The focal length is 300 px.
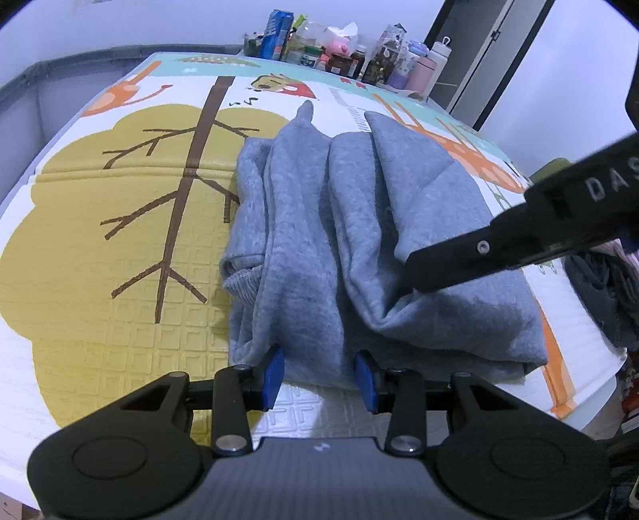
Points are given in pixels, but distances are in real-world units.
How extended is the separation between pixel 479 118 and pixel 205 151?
7.116ft

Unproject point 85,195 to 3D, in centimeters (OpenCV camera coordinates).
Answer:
(-22.3, -7.9, 21.0)

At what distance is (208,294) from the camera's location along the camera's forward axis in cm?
19.4

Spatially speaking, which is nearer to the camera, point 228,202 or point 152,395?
point 152,395

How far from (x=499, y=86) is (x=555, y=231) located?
2.241 meters

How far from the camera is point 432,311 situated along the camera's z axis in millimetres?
149

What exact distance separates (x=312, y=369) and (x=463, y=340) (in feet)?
0.306

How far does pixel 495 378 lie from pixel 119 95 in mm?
636

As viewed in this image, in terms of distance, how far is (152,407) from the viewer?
0.075 m

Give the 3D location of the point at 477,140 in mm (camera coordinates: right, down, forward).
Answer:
(518, -453, 797)

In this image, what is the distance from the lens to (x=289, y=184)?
193 mm

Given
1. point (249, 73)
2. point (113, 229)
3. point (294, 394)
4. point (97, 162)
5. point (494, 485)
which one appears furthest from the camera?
point (249, 73)

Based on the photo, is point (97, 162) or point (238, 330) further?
point (97, 162)

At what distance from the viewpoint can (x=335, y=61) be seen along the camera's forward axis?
695 millimetres

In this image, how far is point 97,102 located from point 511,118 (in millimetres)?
2308

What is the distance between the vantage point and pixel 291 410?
166 millimetres

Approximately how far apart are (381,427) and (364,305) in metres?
0.086

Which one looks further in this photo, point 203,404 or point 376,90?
point 376,90

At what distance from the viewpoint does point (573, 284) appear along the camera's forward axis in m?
0.408

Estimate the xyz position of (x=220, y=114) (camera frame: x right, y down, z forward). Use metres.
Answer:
(-0.139, -0.231, 0.355)

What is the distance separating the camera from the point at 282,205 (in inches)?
6.88

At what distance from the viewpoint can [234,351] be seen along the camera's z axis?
17.4 centimetres

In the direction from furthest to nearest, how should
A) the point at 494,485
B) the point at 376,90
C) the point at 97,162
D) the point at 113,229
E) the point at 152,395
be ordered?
the point at 376,90 > the point at 97,162 > the point at 113,229 > the point at 152,395 > the point at 494,485
